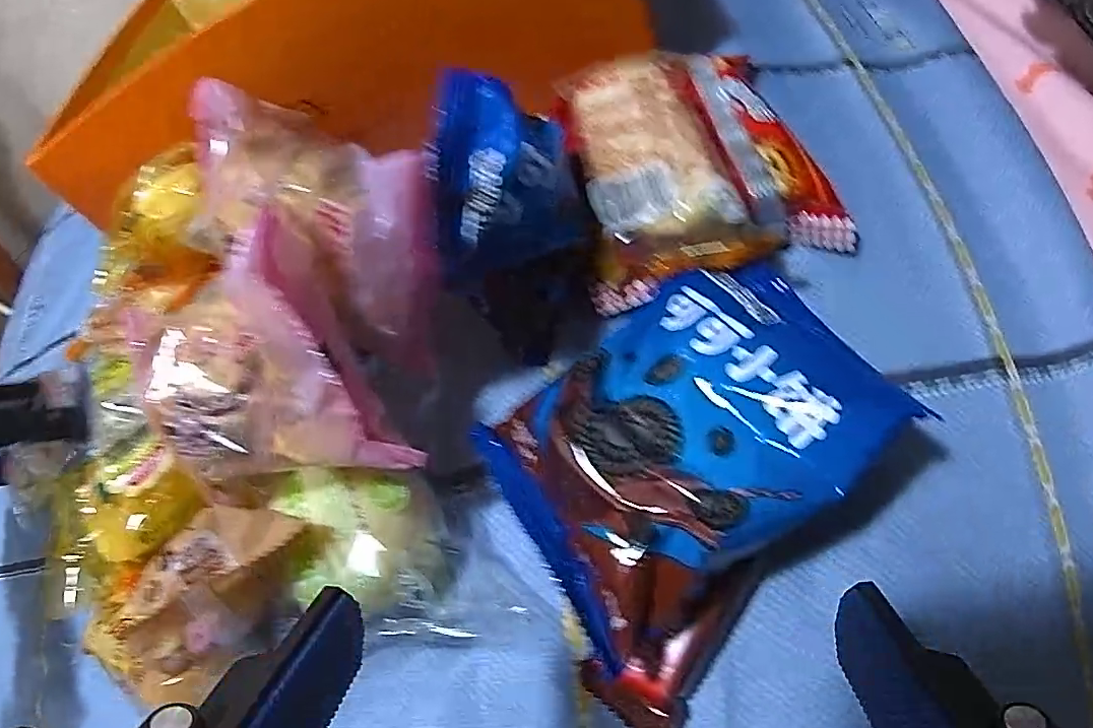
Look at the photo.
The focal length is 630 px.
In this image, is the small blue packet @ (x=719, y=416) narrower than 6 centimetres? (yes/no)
No

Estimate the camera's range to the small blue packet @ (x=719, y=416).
15.5 centimetres

